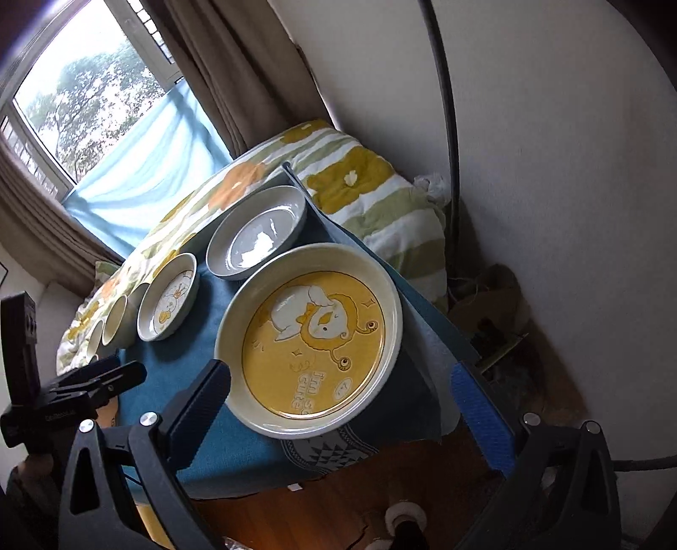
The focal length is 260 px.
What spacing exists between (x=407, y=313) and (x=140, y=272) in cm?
120.8

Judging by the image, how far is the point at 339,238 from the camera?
286 millimetres

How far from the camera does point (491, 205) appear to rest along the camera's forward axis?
537 mm

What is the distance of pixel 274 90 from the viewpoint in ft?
3.358

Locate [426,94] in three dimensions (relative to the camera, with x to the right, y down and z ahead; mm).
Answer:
(211, -474, 475)

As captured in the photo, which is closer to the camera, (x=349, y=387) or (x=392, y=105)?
(x=349, y=387)

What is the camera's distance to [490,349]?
0.676m

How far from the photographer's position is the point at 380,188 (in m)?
0.580

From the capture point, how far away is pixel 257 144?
46.33 inches

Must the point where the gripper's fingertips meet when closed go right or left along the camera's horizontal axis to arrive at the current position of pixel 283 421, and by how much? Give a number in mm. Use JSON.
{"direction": "left", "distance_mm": 49}

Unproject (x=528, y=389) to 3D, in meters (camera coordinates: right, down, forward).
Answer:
(0.588, 0.307, 0.613)

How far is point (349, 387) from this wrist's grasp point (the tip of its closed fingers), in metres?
0.092

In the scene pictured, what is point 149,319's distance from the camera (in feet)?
1.266

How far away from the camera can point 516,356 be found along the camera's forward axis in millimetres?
671

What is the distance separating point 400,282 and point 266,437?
0.623 ft

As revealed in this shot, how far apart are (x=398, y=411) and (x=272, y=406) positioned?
11.4 cm

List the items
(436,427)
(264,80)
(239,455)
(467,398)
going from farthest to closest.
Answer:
(264,80) > (239,455) > (436,427) > (467,398)

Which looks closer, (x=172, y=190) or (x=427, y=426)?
(x=427, y=426)

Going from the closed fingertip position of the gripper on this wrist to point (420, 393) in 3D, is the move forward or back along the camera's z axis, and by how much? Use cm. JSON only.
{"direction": "forward", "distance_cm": 6.5}

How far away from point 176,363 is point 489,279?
0.764 metres

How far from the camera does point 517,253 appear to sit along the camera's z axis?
1.748 ft

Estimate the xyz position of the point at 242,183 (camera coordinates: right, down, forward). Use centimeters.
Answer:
(-37.6, -41.2, 90.5)

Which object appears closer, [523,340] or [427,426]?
[427,426]

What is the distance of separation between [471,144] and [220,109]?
1.215 metres

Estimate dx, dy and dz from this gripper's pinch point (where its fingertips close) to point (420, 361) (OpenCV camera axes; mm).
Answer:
(64, 21, 69)

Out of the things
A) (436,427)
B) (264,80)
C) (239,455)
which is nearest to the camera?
(436,427)

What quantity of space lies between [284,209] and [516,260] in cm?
56.1
